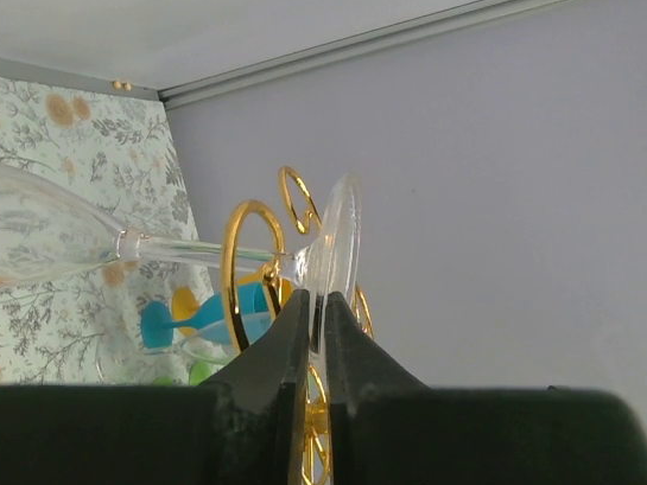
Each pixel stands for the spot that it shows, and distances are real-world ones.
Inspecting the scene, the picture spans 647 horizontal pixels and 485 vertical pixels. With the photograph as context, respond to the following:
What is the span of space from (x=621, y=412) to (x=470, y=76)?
0.784 metres

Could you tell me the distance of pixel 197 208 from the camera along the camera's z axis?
0.866m

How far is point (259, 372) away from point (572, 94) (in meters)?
0.786

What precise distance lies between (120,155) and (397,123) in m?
0.433

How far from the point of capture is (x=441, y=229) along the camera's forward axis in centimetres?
79.2

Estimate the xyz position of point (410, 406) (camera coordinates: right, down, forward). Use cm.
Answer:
(0.6, 1.2, 3.3)

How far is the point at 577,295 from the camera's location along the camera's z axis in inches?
30.22

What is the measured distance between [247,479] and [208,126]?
2.764 ft

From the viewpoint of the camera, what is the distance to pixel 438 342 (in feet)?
2.729

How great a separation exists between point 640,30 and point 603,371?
55.1cm

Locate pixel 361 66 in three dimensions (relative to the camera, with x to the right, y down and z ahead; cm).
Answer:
(6.3, -29.2, 76.3)

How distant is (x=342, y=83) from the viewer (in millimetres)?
774

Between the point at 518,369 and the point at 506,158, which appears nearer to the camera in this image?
the point at 506,158

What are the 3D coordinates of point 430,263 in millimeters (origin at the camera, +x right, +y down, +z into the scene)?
(187, 37, 807)

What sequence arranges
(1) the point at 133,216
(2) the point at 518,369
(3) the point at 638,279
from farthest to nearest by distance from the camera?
(2) the point at 518,369 → (3) the point at 638,279 → (1) the point at 133,216

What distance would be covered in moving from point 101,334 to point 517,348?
26.02 inches

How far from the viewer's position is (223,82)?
795 mm

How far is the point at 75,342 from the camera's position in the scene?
50.0cm

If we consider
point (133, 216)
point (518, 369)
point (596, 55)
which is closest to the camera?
point (133, 216)

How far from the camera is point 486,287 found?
31.33 inches

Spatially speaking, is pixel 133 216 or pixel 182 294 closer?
pixel 133 216

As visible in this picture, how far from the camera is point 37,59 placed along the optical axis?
20.25 inches

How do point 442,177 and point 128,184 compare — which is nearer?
point 128,184
